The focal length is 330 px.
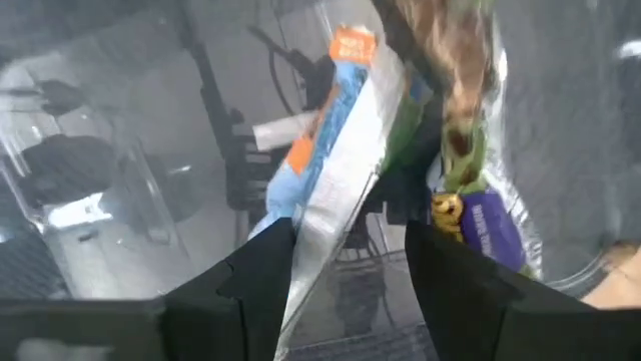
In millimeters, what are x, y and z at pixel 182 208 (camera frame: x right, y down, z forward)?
(-56, 12, 133)

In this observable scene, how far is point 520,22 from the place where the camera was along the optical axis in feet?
0.360

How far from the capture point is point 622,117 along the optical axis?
0.377 ft

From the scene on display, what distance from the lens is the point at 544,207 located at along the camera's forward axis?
124 mm

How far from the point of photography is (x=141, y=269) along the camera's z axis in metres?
0.141

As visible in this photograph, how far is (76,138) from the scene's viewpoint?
129 millimetres

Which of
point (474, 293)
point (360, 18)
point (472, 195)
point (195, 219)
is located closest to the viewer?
point (474, 293)

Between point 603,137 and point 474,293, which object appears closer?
point 474,293

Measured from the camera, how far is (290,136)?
0.402 ft

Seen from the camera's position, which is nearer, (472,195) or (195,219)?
(472,195)

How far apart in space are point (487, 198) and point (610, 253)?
0.268 ft

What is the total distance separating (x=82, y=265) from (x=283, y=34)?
13.2cm

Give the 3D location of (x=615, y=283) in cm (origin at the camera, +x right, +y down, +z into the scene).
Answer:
(11.9, 4.2, 13.0)

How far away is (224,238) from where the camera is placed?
135mm

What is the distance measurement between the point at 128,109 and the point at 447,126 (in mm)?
116

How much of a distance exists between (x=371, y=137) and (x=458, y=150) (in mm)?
24

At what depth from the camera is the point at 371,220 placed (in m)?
0.129

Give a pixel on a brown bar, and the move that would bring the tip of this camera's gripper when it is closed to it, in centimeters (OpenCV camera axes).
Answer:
[466, 150], offset (2.9, -2.6, -2.3)
